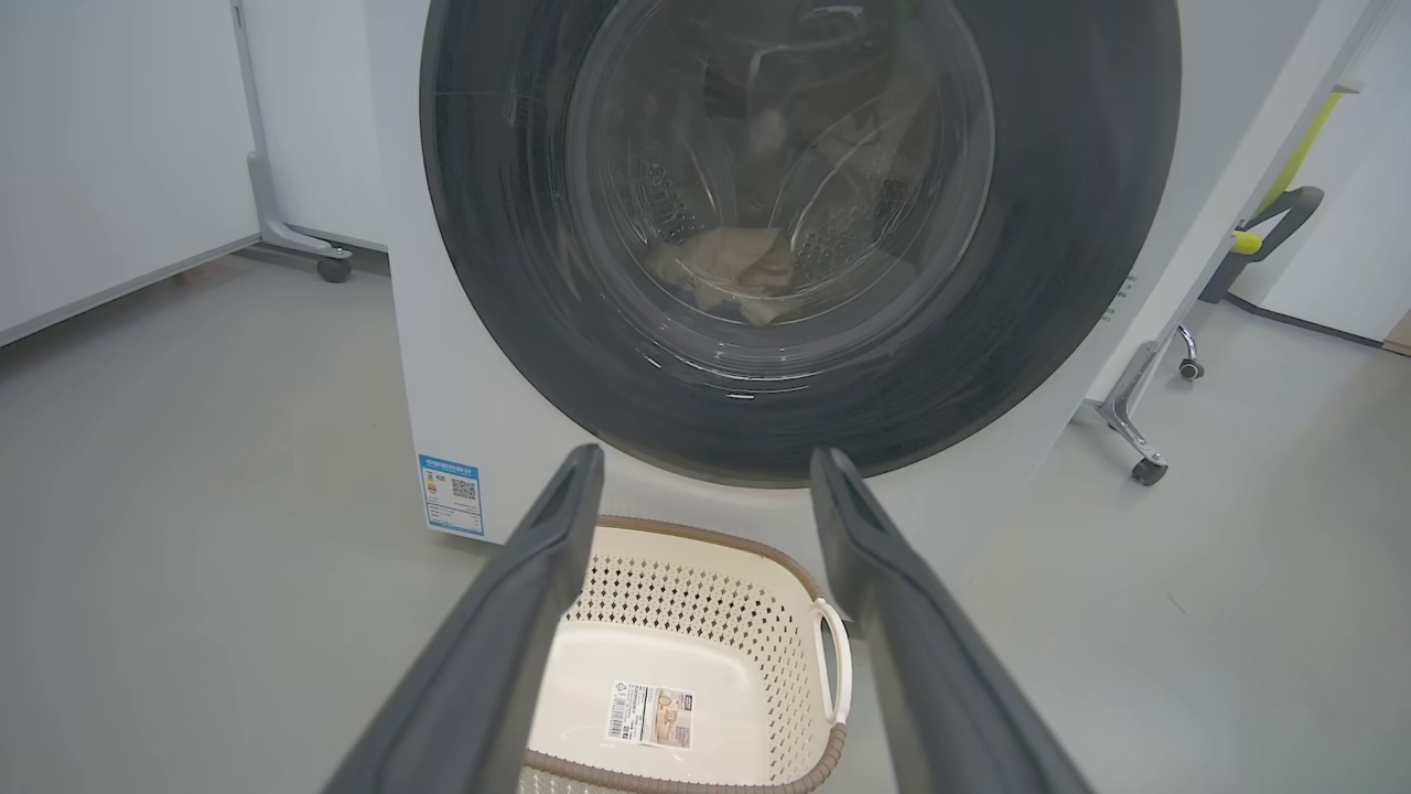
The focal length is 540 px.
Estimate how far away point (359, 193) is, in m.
1.029
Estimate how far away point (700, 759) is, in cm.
47.8
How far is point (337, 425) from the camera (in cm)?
78.1
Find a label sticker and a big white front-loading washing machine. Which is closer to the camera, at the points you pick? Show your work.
Label sticker: at (448, 478), depth ≈ 56.9 cm
Big white front-loading washing machine: at (728, 315), depth ≈ 47.7 cm
Comparison: 47.7 < 56.9
Answer: big white front-loading washing machine
